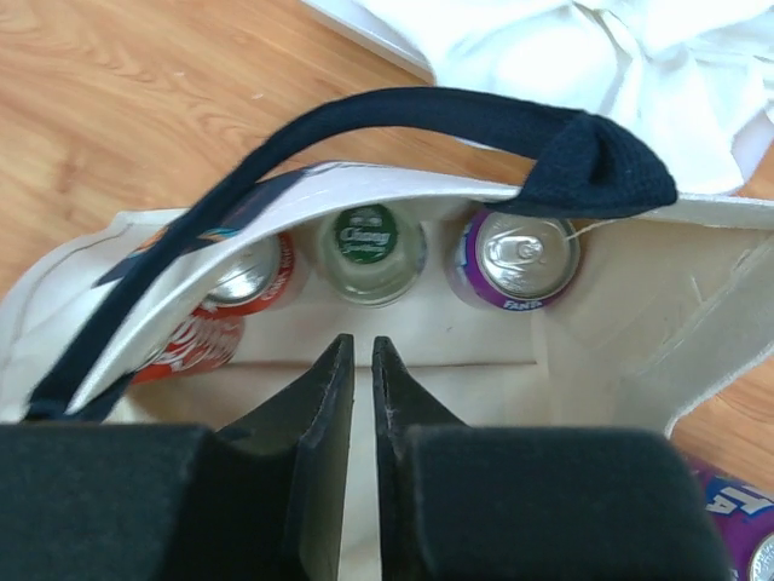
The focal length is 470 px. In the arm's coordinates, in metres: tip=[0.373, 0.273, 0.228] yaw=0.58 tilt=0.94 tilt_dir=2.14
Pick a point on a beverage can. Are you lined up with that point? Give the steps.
Beverage can: pixel (512, 263)
Going straight down, the gripper lands at: (371, 333)
Offset right in the picture ≈ 0.076 m
Offset up in the picture ≈ 0.040 m
Picture right, in the arm's axes = (cos(yaw), sin(yaw)) = (cos(0.58), sin(0.58)) = (0.836, 0.548)
Picture up, in the arm's axes = (-sin(yaw), cos(yaw)) = (-0.548, 0.836)
Move = offset right · picture right + offset up · picture up = 0.076 · (0.836, 0.548) + 0.040 · (-0.548, 0.836) = (0.042, 0.075) m
New position = tip + move = (0.373, 0.273) + (0.042, 0.075) = (0.415, 0.348) m
Length of the move = √(0.042² + 0.075²) = 0.086 m
Lined up (within 0.02 m)? 0.086 ≥ 0.02, so no
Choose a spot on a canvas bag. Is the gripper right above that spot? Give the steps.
Canvas bag: pixel (665, 315)
Going straight down, the gripper lands at: (371, 333)
Offset right in the picture ≈ 0.106 m
Offset up in the picture ≈ 0.011 m
Picture right, in the arm's axes = (cos(yaw), sin(yaw)) = (cos(0.58), sin(0.58)) = (0.836, 0.548)
Picture up, in the arm's axes = (-sin(yaw), cos(yaw)) = (-0.548, 0.836)
Move = offset right · picture right + offset up · picture up = 0.106 · (0.836, 0.548) + 0.011 · (-0.548, 0.836) = (0.083, 0.067) m
New position = tip + move = (0.373, 0.273) + (0.083, 0.067) = (0.456, 0.340) m
Length of the move = √(0.083² + 0.067²) = 0.107 m
Lined up (within 0.02 m)? 0.107 ≥ 0.02, so no
